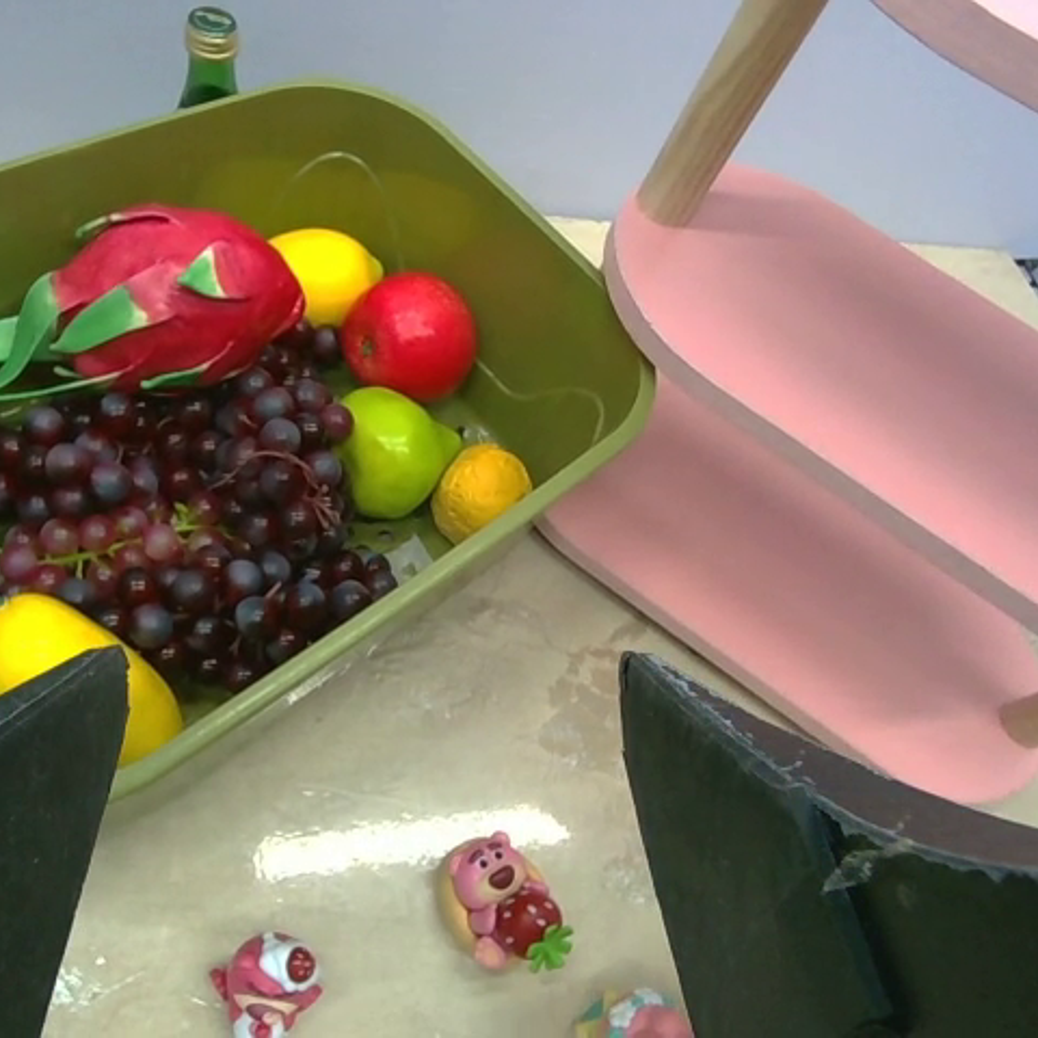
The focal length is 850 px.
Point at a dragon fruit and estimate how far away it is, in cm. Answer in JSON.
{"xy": [174, 297], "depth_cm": 39.6}
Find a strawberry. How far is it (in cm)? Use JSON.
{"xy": [528, 928], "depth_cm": 38.2}
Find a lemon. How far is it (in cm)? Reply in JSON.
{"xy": [331, 269], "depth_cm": 50.5}
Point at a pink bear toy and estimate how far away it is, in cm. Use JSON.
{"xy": [269, 982], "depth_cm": 34.6}
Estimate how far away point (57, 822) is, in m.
0.117
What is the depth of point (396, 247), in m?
0.530
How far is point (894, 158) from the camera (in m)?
0.724
